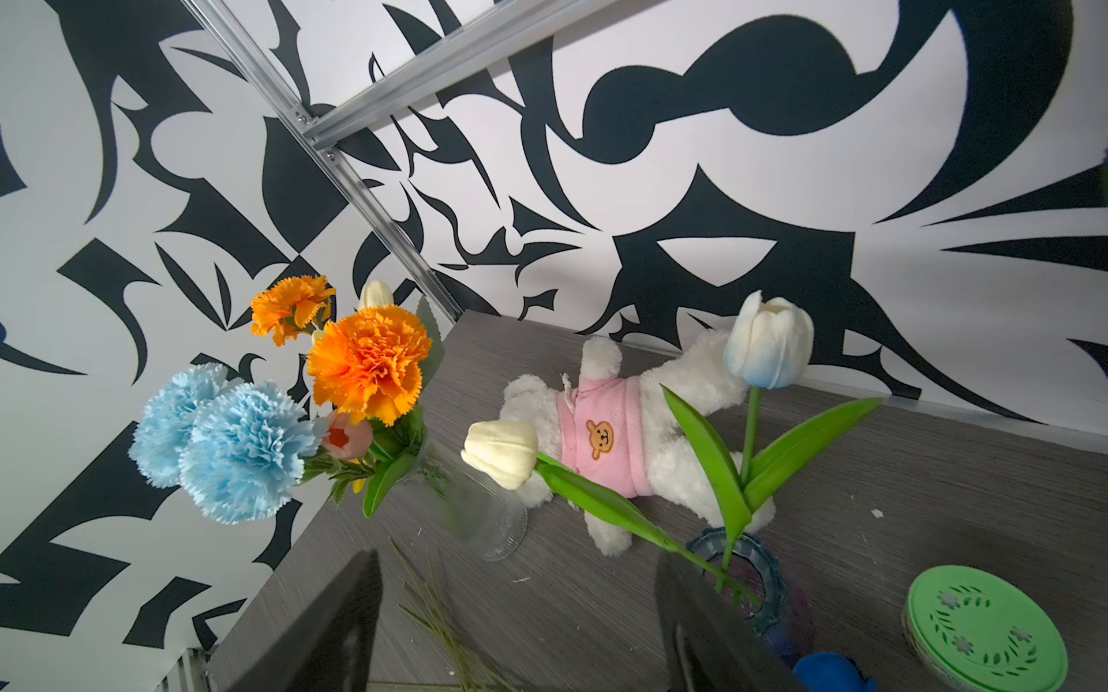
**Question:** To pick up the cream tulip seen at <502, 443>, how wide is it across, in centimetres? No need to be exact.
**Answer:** 4 centimetres

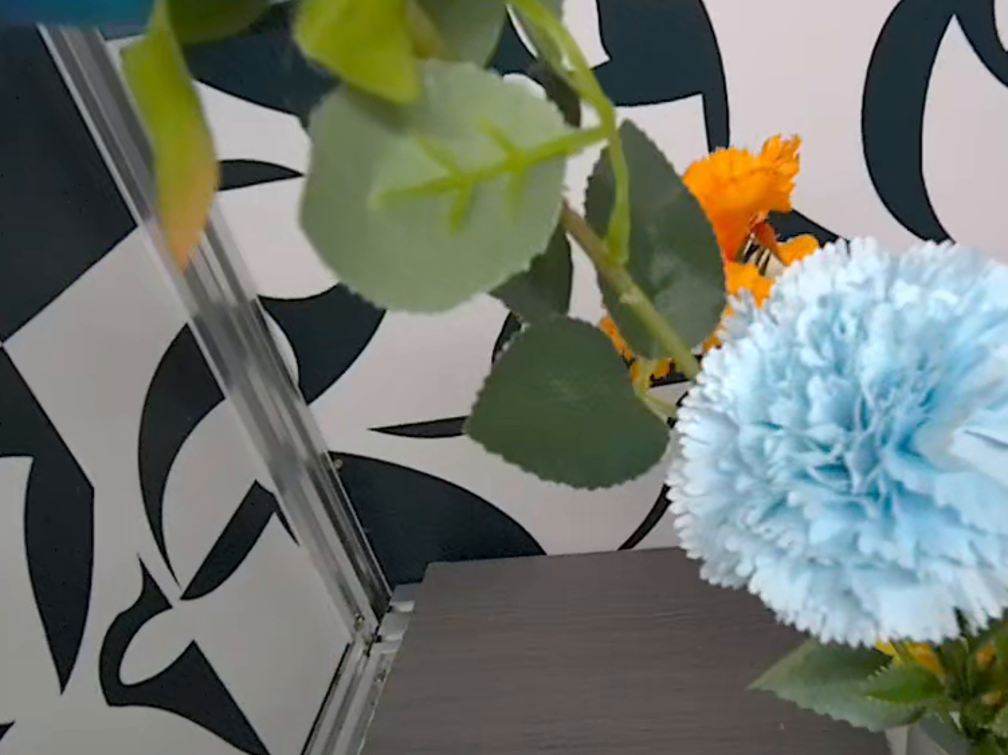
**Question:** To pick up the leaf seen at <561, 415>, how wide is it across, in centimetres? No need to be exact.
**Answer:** 2 centimetres

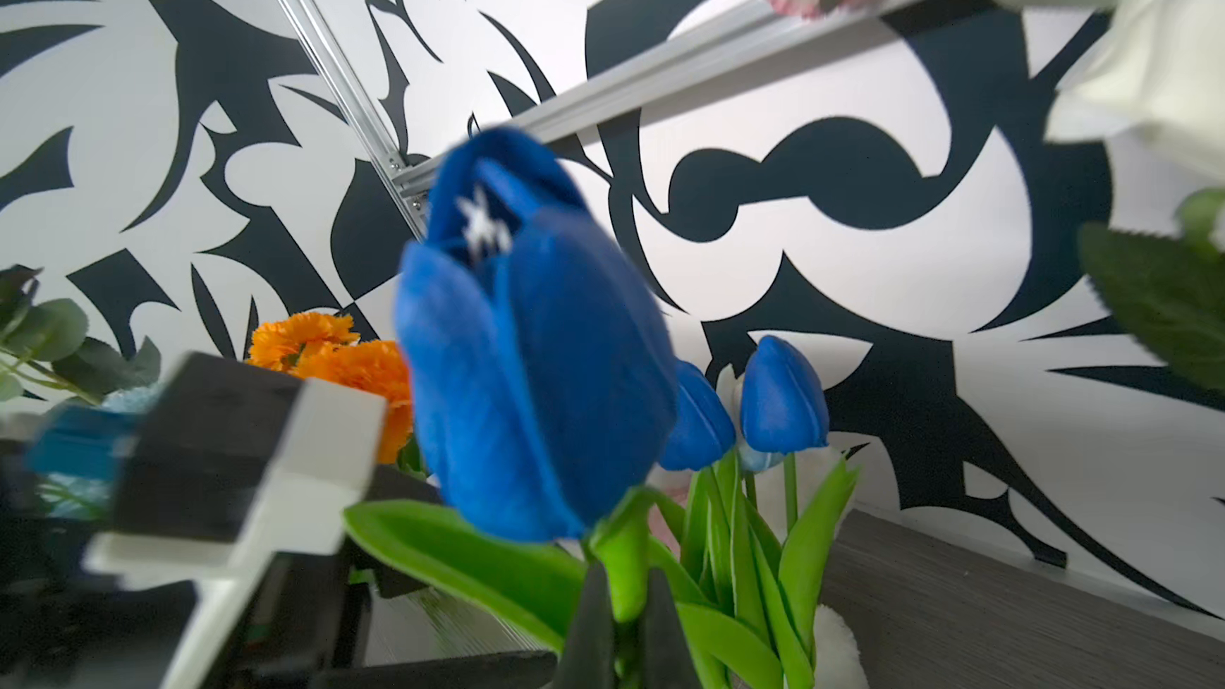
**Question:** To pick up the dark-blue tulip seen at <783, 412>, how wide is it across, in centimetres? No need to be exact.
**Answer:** 3 centimetres

